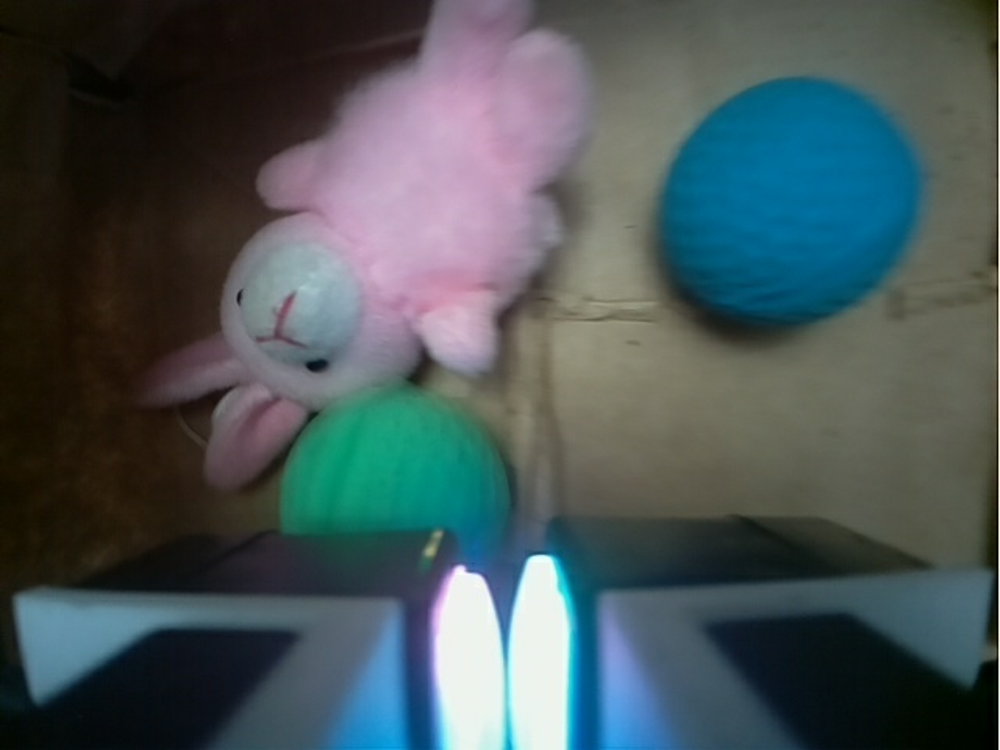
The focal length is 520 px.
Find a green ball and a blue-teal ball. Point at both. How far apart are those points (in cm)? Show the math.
Green ball: pixel (394, 460), depth: about 8.3 cm
Blue-teal ball: pixel (789, 202), depth: about 7.1 cm
Difference in the image plane: about 6.9 cm
Depth difference = 8.3 - 7.1 = 1.2 cm
Total distance = sqrt(difference in the image plane^2 + depth difference^2) = sqrt(6.9^2 + 1.2^2) = 7.0 cm
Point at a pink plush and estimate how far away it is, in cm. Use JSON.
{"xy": [422, 225], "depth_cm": 8.0}
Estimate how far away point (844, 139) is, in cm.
6.9
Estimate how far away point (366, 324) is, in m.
0.083
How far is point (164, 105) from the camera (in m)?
0.112
